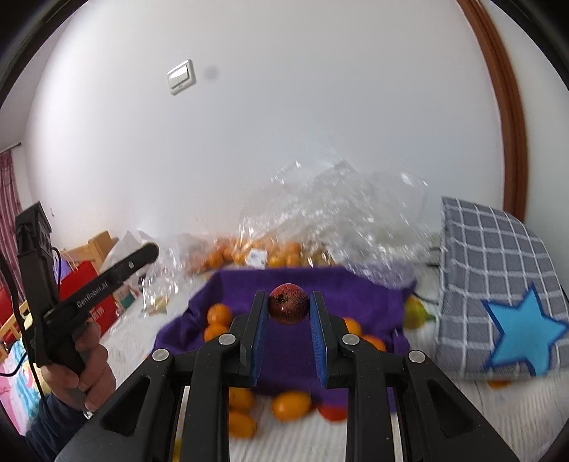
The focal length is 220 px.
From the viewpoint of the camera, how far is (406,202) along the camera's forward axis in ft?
0.903

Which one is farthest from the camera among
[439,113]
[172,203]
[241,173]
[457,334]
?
[172,203]

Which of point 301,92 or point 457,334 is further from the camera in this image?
point 301,92

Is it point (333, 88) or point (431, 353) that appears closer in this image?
point (431, 353)

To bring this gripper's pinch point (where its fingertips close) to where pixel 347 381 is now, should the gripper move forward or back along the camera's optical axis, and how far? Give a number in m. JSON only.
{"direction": "back", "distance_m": 0.066}

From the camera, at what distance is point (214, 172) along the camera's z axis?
53.7 centimetres

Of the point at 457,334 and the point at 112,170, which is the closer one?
the point at 457,334

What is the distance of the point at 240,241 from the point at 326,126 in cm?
32.7

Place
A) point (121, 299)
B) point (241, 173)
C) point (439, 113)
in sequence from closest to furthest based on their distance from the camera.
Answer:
point (439, 113) < point (241, 173) < point (121, 299)

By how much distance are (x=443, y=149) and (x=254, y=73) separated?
0.466 metres

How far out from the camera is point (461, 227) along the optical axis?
284 mm

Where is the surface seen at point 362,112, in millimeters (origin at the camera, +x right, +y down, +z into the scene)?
(157, -275, 387)

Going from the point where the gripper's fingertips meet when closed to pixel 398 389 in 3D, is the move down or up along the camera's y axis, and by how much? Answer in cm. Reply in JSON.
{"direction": "down", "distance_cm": 1.7}

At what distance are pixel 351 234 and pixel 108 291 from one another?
1.166 ft

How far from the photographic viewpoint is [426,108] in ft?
1.109

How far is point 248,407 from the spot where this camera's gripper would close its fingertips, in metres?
0.162

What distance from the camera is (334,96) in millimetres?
385

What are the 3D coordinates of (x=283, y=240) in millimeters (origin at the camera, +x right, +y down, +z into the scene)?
(-11, -2, 475)

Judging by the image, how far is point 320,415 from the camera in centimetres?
17.5

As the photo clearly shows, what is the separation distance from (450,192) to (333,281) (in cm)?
36.2

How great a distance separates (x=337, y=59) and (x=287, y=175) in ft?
0.968

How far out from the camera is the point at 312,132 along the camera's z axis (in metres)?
0.436

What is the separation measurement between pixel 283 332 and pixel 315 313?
21.7 cm

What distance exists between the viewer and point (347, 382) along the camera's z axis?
0.206 feet

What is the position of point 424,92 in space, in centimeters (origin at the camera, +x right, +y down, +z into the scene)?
(29.4, -32.4, 32.1)

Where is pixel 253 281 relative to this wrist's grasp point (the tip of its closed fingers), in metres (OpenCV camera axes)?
(-0.067, 0.037, 0.271)

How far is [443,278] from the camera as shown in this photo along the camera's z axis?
0.261 metres
